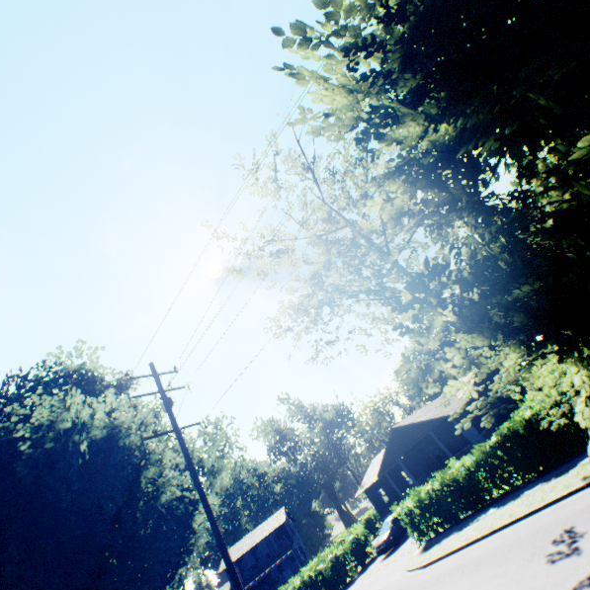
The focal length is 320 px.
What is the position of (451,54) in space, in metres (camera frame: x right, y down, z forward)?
(1.24, -1.90, 2.53)

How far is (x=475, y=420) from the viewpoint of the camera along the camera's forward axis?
29.4 meters

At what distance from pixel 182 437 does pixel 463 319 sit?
439 inches

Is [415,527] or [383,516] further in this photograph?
[383,516]

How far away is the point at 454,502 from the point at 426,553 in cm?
303

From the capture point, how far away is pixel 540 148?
2.30m

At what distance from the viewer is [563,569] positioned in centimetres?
767

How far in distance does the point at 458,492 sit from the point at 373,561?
12.7 m

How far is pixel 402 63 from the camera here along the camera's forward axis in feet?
6.84

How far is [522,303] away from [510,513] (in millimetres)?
15248

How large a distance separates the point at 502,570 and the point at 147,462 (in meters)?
18.9

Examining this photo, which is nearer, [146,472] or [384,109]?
[384,109]

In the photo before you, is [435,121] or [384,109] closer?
[435,121]

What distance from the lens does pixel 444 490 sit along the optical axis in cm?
1820

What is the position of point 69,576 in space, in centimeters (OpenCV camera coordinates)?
(-1214, 1517, 1682)

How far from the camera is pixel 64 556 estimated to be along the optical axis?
16991 millimetres

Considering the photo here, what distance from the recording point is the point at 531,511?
11820 millimetres

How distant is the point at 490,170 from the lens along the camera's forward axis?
2862 millimetres

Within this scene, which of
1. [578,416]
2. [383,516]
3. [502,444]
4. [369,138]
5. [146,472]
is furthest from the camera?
[383,516]

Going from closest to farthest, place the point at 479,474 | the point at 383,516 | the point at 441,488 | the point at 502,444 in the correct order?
the point at 502,444 → the point at 479,474 → the point at 441,488 → the point at 383,516

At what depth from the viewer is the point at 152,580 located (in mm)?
21914

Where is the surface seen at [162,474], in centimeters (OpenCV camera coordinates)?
(-820, 1113, 1942)

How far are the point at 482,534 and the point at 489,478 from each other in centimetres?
379
